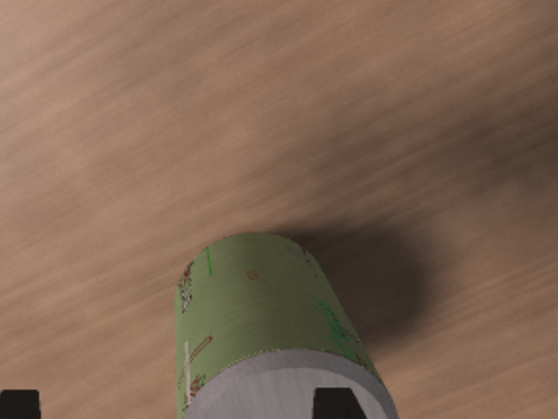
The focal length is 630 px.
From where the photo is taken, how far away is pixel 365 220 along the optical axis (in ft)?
0.994

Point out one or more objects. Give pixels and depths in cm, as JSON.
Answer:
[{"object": "can", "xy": [263, 376], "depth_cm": 19.3}]

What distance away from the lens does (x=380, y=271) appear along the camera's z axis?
1.027 feet

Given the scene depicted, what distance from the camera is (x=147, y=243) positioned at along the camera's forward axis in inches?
11.37

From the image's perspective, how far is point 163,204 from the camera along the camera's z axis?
284 mm

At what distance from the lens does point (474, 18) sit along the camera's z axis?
281mm

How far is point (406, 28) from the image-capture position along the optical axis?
0.278 m

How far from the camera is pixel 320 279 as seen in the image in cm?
26.6
